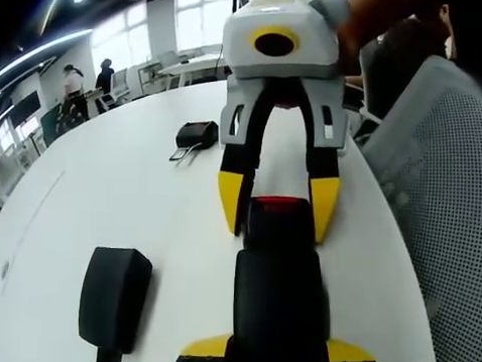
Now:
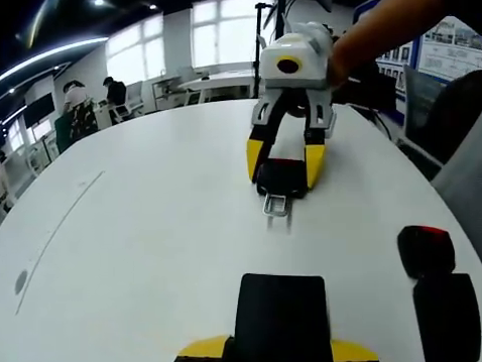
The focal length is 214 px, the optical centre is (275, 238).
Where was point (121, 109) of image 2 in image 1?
[107, 98]
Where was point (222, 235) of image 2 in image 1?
[119, 212]
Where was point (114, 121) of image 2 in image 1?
[101, 110]
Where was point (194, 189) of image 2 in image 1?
[117, 176]
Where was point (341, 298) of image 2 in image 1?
[180, 264]
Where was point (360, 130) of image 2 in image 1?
hidden
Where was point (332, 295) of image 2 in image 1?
[173, 261]
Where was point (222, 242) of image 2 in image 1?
[117, 218]
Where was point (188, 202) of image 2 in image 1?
[109, 187]
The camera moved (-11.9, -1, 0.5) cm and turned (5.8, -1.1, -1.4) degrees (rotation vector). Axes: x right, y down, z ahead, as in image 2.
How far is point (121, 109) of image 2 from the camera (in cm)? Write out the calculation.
Same point in image 1: (107, 98)
Lens distortion: too large to triangulate
Depth by eye ≈ 254.7 cm
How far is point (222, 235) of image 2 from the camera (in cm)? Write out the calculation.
Same point in image 1: (119, 212)
Lens distortion: too large to triangulate
Depth by eye ≈ 18.6 cm
